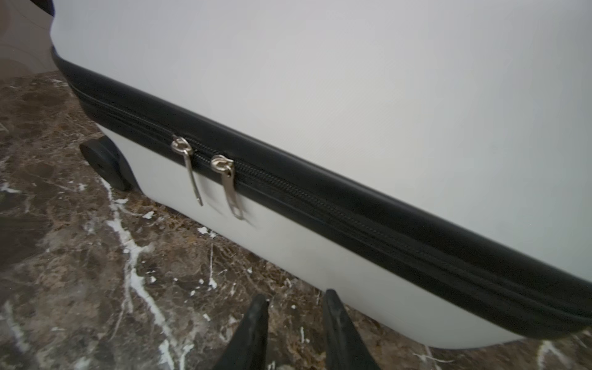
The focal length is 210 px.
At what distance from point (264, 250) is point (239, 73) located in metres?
0.123

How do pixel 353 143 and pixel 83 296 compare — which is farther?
pixel 83 296

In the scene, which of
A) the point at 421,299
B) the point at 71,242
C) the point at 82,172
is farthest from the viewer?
the point at 82,172

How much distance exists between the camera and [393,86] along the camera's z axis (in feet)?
0.247

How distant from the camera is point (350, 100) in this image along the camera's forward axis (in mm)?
81

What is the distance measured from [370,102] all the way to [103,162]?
25.7 cm

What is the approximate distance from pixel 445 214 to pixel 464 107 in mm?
38

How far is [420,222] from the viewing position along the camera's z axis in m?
0.086

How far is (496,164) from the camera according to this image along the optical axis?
73 millimetres

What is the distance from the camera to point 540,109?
0.212 ft

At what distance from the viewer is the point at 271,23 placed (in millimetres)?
83

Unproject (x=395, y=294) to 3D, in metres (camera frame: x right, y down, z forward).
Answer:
(0.065, 0.068, 0.135)

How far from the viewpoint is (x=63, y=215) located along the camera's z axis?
0.215 m

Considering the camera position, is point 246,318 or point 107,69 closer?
point 246,318

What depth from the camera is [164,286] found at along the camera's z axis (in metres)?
0.184

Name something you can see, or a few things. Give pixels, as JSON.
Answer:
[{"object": "black zipper band", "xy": [352, 208]}]

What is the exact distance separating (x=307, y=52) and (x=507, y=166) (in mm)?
82

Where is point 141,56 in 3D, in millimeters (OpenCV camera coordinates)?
(-80, -62, 108)
